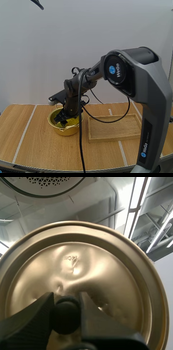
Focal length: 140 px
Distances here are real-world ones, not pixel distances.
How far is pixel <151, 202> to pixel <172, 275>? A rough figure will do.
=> 1.9 m
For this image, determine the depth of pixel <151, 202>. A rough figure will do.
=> 2.3 m
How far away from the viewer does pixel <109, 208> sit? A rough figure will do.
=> 2.1 m
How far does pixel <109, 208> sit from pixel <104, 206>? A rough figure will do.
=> 0.1 m
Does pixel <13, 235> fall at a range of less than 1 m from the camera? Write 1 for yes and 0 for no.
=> 0
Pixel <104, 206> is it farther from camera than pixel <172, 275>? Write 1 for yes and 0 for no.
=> 1
